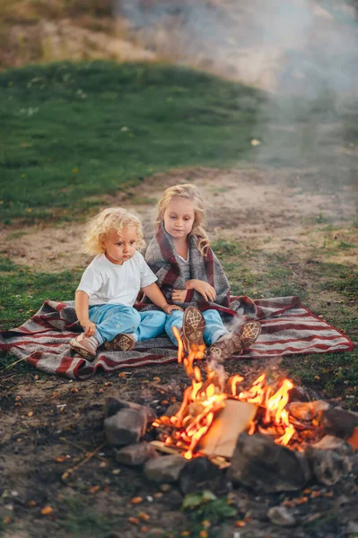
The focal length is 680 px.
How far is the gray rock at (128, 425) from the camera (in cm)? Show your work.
Opposite edges: (103, 427), (146, 427)
Physical size ~ 22.1 cm
Size in the image = 146 - 103 = 43 px
Distance = focal length * physical size / size in the image = 680 * 22.1 / 43 = 349.5 cm
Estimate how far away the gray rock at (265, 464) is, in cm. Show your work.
Opposite edges: (229, 467), (309, 467)
Physical size ~ 37.4 cm
Size in the image = 309 - 229 = 80 px
Distance = focal length * physical size / size in the image = 680 * 37.4 / 80 = 317.9 cm
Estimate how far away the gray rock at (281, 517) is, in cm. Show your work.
Opposite edges: (267, 516), (294, 516)
Physical size ~ 11.8 cm
Size in the image = 294 - 267 = 27 px
Distance = focal length * physical size / size in the image = 680 * 11.8 / 27 = 297.2 cm
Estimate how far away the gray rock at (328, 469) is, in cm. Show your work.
Opposite edges: (309, 464), (350, 464)
Physical size ~ 19.6 cm
Size in the image = 350 - 309 = 41 px
Distance = focal length * physical size / size in the image = 680 * 19.6 / 41 = 325.1 cm
